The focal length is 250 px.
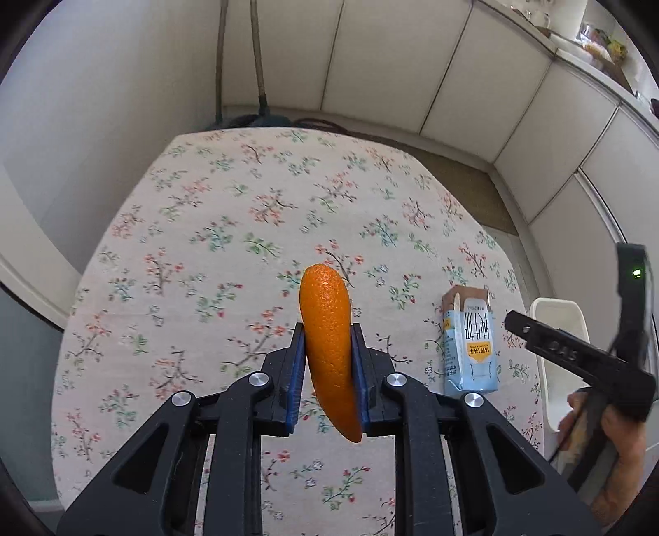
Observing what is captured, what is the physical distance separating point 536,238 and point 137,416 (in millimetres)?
1088

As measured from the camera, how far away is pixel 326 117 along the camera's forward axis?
0.859m

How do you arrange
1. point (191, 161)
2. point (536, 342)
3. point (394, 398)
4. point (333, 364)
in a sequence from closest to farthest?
point (394, 398)
point (333, 364)
point (536, 342)
point (191, 161)

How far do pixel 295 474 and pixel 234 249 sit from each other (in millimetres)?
233

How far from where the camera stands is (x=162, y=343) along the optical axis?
7.81 inches

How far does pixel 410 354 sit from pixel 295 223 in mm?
192

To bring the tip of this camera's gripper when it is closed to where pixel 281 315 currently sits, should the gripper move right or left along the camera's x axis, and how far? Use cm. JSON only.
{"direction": "left", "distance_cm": 4.6}

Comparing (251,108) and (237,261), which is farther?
(251,108)

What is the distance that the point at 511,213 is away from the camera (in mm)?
860

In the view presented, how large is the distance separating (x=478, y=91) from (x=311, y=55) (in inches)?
24.56

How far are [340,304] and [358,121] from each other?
97.2cm

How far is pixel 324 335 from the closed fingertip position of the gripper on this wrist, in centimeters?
2.9

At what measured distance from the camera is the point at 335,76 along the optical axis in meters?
0.701

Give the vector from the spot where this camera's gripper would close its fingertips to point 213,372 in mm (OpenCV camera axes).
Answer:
(-103, 57, 67)

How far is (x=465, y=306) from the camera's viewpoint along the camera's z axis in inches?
9.73

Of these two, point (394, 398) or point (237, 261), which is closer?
point (394, 398)

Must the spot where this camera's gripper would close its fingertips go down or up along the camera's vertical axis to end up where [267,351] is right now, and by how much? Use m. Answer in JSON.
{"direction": "down", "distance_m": 0.040}

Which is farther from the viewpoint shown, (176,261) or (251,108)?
(251,108)

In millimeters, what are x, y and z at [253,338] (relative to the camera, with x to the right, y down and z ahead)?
(-70, 63, 222)

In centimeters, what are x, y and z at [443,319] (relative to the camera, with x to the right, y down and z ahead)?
(12.4, 5.4, 25.3)

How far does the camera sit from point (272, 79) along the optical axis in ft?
2.311

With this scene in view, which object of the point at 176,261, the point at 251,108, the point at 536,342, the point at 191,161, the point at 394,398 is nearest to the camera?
the point at 394,398

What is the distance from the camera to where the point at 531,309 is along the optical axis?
298 mm

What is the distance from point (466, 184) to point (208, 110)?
1024 millimetres

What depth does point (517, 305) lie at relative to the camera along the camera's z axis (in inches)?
11.79

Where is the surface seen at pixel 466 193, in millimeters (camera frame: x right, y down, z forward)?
(540, -301, 868)

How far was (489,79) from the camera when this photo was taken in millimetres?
597
